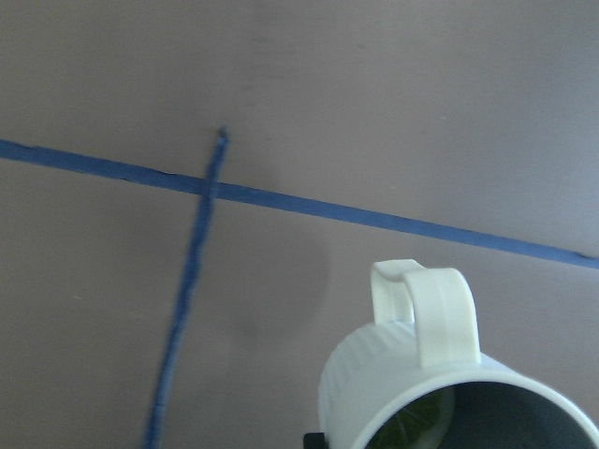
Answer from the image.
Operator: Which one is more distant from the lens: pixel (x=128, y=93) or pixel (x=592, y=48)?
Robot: pixel (x=592, y=48)
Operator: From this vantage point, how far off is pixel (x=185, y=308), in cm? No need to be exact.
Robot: 25 centimetres
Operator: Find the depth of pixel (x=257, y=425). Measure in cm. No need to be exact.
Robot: 27 centimetres
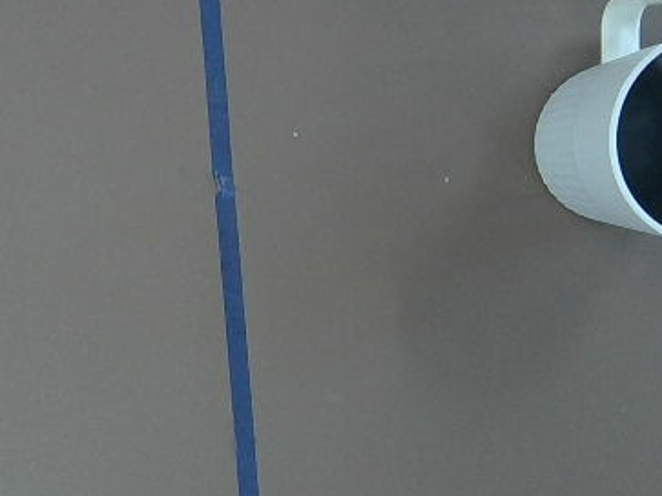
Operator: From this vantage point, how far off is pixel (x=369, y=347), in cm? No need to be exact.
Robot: 43 centimetres
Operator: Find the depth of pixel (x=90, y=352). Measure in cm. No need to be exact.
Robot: 41 centimetres
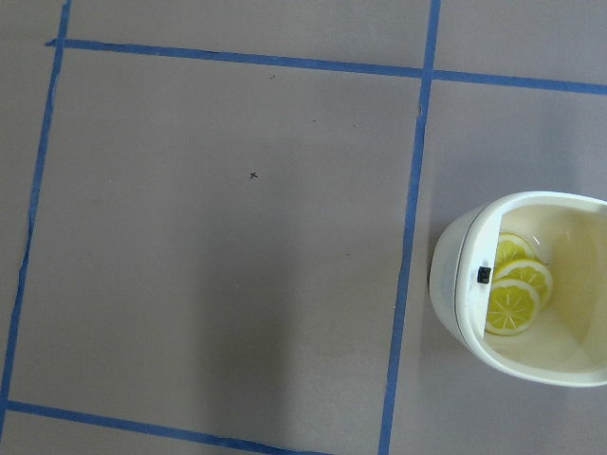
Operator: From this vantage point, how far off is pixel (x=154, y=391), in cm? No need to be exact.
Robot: 46 centimetres
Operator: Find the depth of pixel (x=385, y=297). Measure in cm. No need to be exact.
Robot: 45 centimetres
